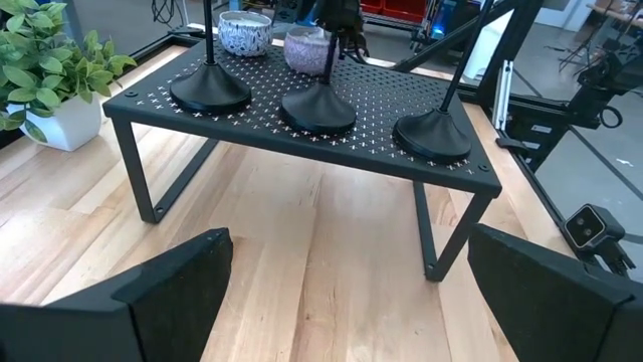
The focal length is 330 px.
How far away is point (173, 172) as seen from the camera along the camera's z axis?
1.324 feet

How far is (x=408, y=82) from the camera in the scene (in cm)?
40.7

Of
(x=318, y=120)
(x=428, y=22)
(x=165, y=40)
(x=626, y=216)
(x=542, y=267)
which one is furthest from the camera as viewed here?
(x=428, y=22)

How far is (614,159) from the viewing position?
2.527 m

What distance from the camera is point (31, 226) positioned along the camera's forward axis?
1.022 ft

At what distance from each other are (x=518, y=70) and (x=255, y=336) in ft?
13.126

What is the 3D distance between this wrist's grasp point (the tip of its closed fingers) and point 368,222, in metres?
0.291

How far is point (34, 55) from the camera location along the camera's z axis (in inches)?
12.60

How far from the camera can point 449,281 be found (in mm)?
349

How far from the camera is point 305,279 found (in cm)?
32.0

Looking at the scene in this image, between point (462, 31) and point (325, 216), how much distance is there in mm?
523

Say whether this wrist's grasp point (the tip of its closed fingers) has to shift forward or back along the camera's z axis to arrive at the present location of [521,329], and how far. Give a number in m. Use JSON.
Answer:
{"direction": "back", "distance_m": 0.027}

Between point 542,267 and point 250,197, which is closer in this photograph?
point 542,267

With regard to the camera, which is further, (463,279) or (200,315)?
(463,279)

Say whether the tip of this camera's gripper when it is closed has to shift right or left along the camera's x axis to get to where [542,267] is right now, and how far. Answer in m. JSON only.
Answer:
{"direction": "right", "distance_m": 0.041}

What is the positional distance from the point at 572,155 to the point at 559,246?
8.492 ft

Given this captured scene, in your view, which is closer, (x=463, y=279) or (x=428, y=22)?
(x=463, y=279)

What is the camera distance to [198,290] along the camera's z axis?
8.2 cm

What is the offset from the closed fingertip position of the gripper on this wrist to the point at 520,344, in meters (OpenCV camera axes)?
(0.041, 0.022, -0.027)

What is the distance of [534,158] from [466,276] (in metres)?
0.592

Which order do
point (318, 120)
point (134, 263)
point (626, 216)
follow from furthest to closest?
point (626, 216), point (134, 263), point (318, 120)

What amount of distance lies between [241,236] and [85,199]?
6.87 inches

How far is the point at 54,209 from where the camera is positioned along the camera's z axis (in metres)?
0.331

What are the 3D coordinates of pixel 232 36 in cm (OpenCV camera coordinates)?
(-10.1, -16.2, 35.6)

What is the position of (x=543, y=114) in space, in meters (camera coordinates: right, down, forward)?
(0.503, -0.160, 0.741)

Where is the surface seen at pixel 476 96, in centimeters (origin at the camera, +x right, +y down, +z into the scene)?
(35.3, -20.3, 74.9)

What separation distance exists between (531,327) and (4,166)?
50.6cm
